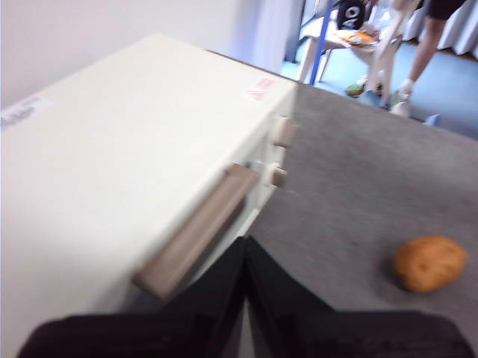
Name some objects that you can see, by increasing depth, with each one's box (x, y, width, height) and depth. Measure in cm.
- white cabinet: [1, 35, 295, 323]; 26.2 cm
- orange round object: [395, 235, 73, 57]; 41.0 cm
- white chair: [297, 0, 123, 103]; 164.8 cm

